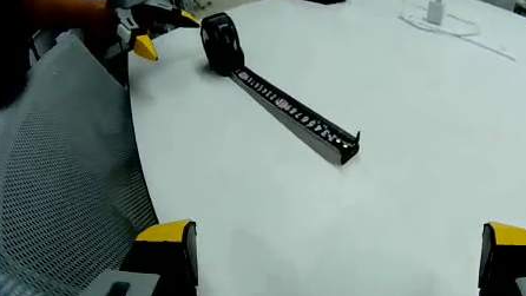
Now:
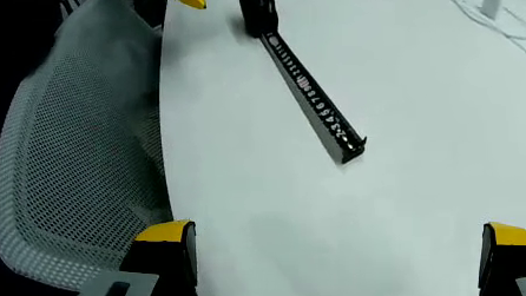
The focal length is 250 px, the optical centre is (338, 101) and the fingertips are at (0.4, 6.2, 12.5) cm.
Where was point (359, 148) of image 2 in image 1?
[354, 145]
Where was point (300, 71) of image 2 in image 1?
[276, 95]
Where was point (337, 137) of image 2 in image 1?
[330, 141]
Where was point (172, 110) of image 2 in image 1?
[149, 140]
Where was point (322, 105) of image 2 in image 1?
[307, 118]
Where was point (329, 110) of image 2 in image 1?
[315, 120]
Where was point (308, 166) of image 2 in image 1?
[301, 173]
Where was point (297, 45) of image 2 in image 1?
[268, 73]
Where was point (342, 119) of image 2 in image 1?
[330, 125]
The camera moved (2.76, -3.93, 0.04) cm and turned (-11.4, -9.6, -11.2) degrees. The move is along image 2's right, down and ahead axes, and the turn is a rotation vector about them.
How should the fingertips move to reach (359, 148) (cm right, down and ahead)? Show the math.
Same point in image 1: (354, 145)
Lens distortion: small
With the camera's turn undone = (354, 145) rotated by (11.4, 9.6, 11.2) degrees = (392, 102)
Disparity in y = 102 − 148 = -46 px
Pixels from centre = 102 − 101 = 1 px
Depth = (focal length × move down − pixels from centre × move ahead) ÷ disparity = (250 × (-3.93) − 1 × 0.04) ÷ (-46) = (-982.5 − 0.04) ÷ (-46) = -982.54 ÷ (-46) = 21.4 cm
Right of the camera = (x − centre x) × depth ÷ focal length = (359 − 338) × 21.4 ÷ 250 = 1.8 cm
Down from the camera = (y − centre y) × depth ÷ focal length = (148 − 101) × 21.4 ÷ 250 = 4.0 cm
Offset = (right, down, depth) − fingertips = (1.8, 4.0, 21.4) − (0.4, 6.2, 12.5) = (1.4, -2.2, 8.9) cm
Would closing now pinch that exact spot? no
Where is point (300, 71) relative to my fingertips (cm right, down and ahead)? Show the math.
Same point in image 1: (276, 95)
Lens distortion: small
With the camera's turn undone = (276, 95) rotated by (11.4, 9.6, 11.2) degrees = (325, 37)
Disparity in y = 37 − 71 = -34 px
Pixels from centre = 37 − 101 = -64 px
Depth = (focal length × move down − pixels from centre × move ahead) ÷ disparity = (250 × (-3.93) − (-64) × 0.04) ÷ (-34) = (-982.5 − (-2.56)) ÷ (-34) = -979.94 ÷ (-34) = 28.8 cm
Right of the camera = (x − centre x) × depth ÷ focal length = (300 − 338) × 28.8 ÷ 250 = -4.4 cm
Down from the camera = (y − centre y) × depth ÷ focal length = (71 − 101) × 28.8 ÷ 250 = -3.5 cm
Offset = (right, down, depth) − fingertips = (-4.4, -3.5, 28.8) − (0.4, 6.2, 12.5) = (-4.8, -9.7, 16.3) cm
Would closing now pinch that exact spot? no
